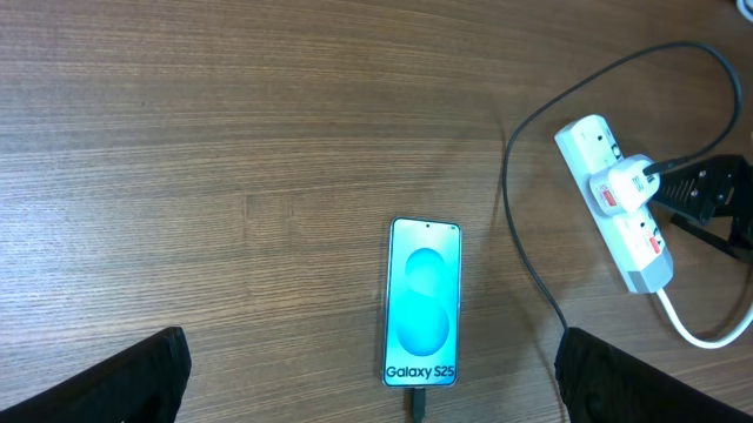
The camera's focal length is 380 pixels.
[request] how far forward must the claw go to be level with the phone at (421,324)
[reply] 18.9 centimetres more.
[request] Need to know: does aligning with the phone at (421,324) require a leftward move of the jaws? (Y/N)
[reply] N
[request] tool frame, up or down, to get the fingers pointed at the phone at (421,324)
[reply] Shift down.
